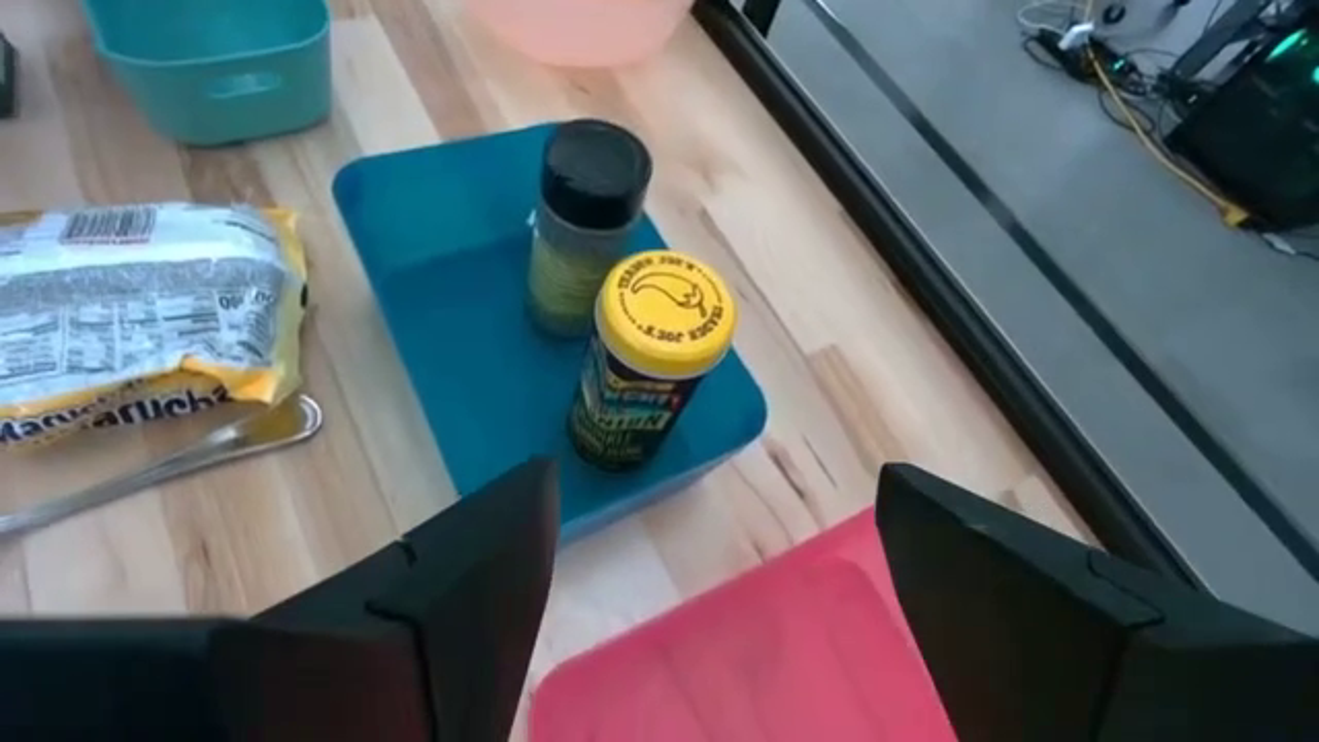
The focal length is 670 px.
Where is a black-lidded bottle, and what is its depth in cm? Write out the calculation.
Location: (580, 229)
Opposite edges: (533, 219), (632, 237)
Size in pixels = √((632 - 533)² + (237 - 219)²) = 101 px
Physical size ≈ 4.3 cm
Depth = focal length × physical size / size in pixels = 670 × 4.3 / 101 = 28.5 cm
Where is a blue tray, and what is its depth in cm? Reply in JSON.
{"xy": [444, 271], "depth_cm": 35.1}
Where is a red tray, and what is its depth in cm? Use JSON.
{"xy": [742, 660], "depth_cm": 29.1}
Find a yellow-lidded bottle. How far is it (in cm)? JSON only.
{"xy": [650, 359], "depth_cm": 22.7}
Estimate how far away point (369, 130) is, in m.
0.386
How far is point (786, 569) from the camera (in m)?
0.313
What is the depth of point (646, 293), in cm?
23.5
